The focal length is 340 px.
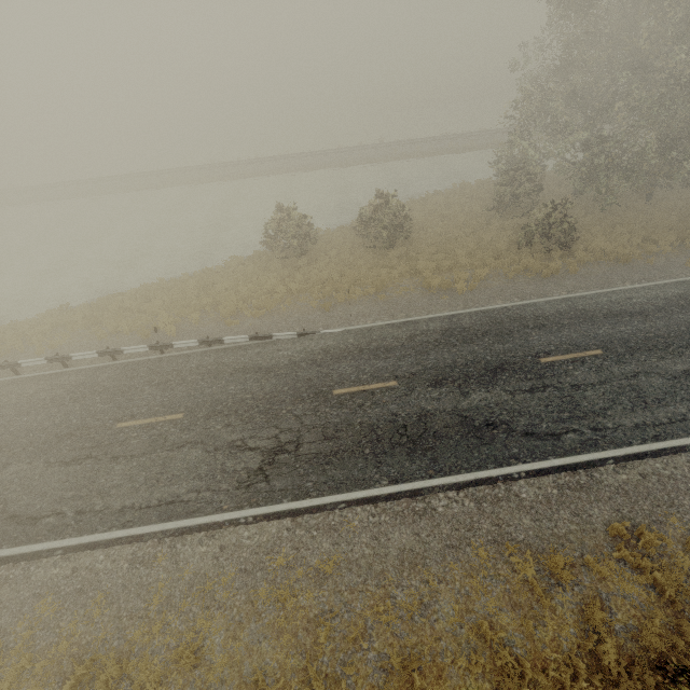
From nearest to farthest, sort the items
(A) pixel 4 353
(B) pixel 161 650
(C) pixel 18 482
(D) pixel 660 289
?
1. (B) pixel 161 650
2. (C) pixel 18 482
3. (D) pixel 660 289
4. (A) pixel 4 353

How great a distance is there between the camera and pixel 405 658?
6875mm

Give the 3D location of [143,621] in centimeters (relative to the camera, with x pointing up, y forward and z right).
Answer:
(-613, 765, -446)

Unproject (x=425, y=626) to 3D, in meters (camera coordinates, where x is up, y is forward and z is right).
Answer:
(-5.88, 7.20, 1.68)

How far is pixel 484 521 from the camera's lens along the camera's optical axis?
863 cm

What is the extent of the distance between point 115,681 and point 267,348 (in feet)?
32.6

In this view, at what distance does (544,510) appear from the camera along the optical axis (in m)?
8.70

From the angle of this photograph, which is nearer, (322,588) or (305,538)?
(322,588)

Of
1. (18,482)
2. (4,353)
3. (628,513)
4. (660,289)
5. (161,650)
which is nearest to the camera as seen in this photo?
(161,650)

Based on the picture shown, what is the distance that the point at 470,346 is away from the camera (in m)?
13.1

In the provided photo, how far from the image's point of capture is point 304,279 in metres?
18.5

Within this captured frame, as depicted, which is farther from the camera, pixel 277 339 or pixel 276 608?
pixel 277 339

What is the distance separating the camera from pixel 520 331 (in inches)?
531

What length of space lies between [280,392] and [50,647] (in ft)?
26.0

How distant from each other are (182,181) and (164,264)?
1923 cm

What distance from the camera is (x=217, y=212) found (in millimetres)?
29734

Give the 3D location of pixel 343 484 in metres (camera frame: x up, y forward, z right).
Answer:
(-3.84, 9.50, -0.04)

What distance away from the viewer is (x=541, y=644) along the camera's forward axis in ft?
22.5

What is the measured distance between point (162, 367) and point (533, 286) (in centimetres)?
1677

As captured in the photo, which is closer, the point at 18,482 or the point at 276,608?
the point at 276,608
